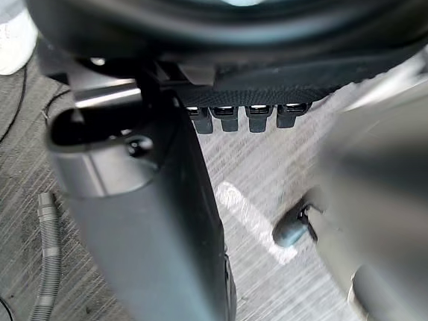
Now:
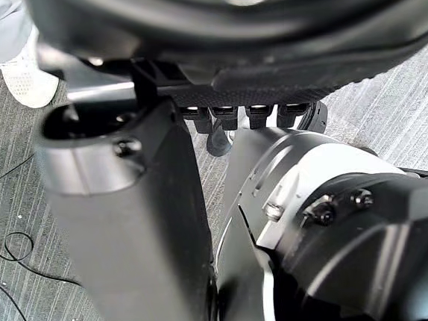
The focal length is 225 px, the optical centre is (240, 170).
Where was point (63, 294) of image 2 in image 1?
out of view
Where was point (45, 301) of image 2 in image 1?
out of view
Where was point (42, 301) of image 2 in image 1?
out of view
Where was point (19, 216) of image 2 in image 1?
out of view
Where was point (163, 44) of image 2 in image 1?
on the gripper
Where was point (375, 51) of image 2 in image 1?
on the gripper
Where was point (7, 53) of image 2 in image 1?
out of view
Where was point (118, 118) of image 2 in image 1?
moved
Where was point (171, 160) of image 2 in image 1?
on the gripper
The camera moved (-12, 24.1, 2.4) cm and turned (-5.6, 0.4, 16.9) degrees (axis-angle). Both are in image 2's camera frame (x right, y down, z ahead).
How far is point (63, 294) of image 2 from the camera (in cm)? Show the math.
Match in image 1: out of view, so can't triangulate
Depth ≈ 76.0 cm
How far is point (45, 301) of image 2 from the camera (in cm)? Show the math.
Match in image 1: out of view, so can't triangulate
Depth ≈ 76.9 cm
